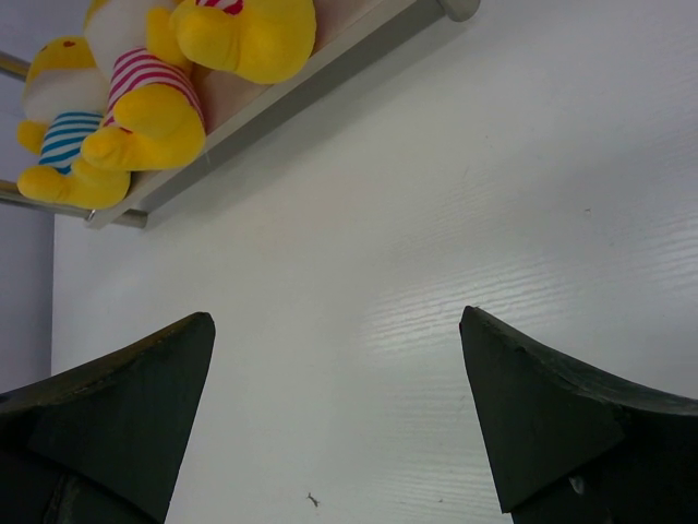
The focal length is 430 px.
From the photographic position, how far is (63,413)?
72mm

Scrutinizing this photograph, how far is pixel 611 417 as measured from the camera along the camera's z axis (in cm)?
6.4

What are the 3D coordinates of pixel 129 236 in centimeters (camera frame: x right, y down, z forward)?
(-30.2, -3.9, 58.4)

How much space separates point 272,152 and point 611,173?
0.29 m

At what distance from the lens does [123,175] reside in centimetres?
42.5

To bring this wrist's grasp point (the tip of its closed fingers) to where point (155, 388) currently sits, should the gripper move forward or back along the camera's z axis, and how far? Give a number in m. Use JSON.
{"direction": "back", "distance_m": 0.044}

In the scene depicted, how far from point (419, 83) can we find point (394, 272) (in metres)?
0.14

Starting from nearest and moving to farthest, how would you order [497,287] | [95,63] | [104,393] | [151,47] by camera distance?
1. [104,393]
2. [497,287]
3. [151,47]
4. [95,63]

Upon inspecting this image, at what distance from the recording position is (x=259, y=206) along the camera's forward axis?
16.67 inches

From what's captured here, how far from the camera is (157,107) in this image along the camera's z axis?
31.3 centimetres

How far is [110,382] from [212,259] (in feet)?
1.27

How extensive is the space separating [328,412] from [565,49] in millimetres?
301

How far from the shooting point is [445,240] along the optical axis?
297 millimetres

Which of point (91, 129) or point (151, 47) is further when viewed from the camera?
point (91, 129)

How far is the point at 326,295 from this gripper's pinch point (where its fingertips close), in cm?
20.8

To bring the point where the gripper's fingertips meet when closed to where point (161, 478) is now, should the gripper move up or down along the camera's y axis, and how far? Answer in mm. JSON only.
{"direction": "down", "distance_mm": 35}

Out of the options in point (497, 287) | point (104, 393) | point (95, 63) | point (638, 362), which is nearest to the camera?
point (104, 393)

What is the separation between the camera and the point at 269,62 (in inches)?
11.12

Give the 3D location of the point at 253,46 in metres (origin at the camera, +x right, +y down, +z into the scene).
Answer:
(-0.062, -0.139, 0.273)

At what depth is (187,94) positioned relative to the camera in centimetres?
33.8

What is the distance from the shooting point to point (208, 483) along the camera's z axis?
421mm

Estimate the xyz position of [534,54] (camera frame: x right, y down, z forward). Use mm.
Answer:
(118, -135, 274)

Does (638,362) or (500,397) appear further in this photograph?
(638,362)

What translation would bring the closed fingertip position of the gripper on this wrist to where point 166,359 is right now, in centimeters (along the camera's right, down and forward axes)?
(-4.3, 0.5, -3.8)

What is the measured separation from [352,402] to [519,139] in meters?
0.22
